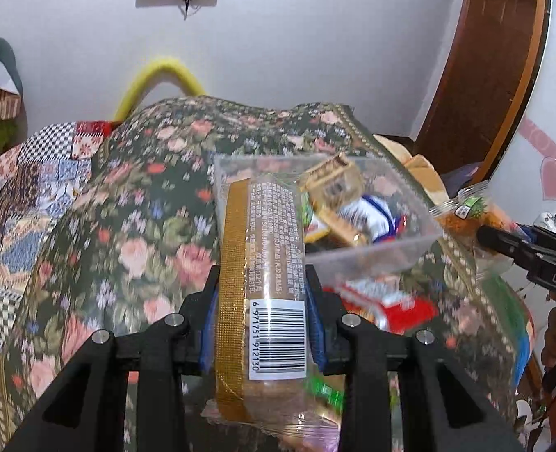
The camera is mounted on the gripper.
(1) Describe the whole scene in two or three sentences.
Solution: A black gripper holds up a long, clear-wrapped brown package with a barcode label over a surface covered in dark floral fabric. Behind it is a pale, open container with several packaged items inside, and more colourful packets lie nearby. Another black gripper at the right holds a clear plastic package, with a plain light wall and a brown wooden frame in the background.
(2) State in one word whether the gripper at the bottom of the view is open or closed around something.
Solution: Closed
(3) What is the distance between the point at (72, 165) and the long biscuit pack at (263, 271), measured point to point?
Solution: 0.795 m
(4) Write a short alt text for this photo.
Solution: A robot gripper holds a barcoded brown package in front of an open container of packaged goods on floral fabric.
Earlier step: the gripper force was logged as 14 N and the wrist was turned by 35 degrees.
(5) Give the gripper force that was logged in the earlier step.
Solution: 14 N
